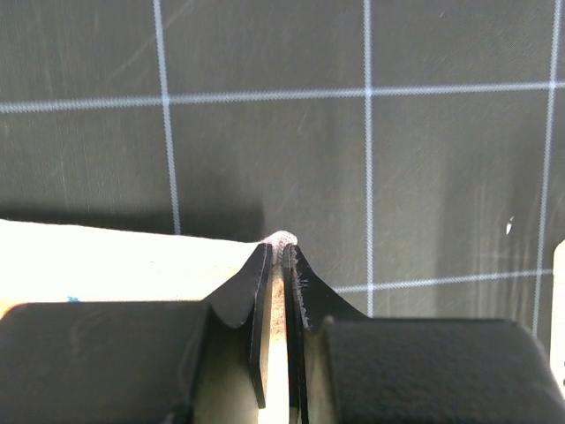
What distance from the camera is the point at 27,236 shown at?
169mm

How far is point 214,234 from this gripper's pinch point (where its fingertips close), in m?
0.05

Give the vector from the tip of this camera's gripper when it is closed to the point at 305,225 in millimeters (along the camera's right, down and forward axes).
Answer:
(14, -10, 40)

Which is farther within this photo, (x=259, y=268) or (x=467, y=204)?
(x=467, y=204)

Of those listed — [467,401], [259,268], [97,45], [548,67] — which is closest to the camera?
[467,401]

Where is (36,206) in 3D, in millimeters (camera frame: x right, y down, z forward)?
(-127, -3, 175)

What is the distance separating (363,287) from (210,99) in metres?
0.13

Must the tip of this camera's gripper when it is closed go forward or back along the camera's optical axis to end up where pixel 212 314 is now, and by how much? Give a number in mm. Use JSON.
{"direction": "back", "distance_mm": 108}

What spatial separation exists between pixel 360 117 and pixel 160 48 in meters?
0.11

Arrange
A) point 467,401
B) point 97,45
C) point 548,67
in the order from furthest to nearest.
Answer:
point 548,67
point 97,45
point 467,401

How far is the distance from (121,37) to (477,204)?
8.21 inches

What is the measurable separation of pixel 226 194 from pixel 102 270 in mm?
73

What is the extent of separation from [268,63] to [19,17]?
11.9cm

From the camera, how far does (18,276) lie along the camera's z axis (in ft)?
0.57

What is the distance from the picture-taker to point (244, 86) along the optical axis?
17.6 cm

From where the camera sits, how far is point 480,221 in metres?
0.20

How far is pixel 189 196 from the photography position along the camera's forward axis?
18.2cm

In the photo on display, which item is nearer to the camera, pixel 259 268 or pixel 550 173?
pixel 259 268

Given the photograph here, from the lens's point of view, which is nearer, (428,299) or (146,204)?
(146,204)

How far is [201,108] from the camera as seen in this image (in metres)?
0.17

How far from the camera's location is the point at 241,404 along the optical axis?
0.237 feet

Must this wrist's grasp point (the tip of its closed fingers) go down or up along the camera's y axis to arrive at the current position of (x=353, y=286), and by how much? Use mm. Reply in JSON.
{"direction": "down", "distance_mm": 25}

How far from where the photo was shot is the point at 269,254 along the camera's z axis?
0.425 feet

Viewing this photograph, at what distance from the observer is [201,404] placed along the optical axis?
0.04m

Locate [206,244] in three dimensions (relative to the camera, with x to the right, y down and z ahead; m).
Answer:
(-0.038, 0.016, 0.168)

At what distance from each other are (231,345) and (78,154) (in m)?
0.17

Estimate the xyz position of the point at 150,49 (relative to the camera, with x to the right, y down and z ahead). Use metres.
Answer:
(-0.066, -0.080, 0.169)
